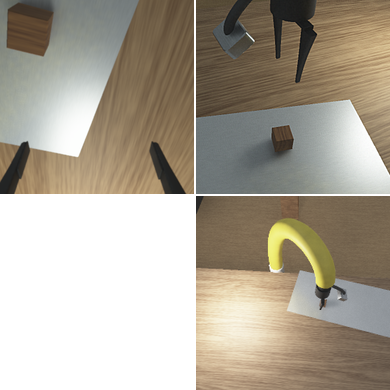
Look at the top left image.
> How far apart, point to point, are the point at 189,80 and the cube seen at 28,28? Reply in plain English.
I'd say 192 mm.
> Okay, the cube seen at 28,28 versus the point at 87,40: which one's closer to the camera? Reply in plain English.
The cube seen at 28,28, it seems.
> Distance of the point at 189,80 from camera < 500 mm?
yes
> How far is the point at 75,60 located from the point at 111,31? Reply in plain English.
About 50 mm apart.
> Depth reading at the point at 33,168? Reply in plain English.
The camera is 338 mm from the point at 33,168.
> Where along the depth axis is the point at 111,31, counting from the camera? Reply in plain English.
216 mm from the camera.
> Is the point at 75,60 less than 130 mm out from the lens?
no
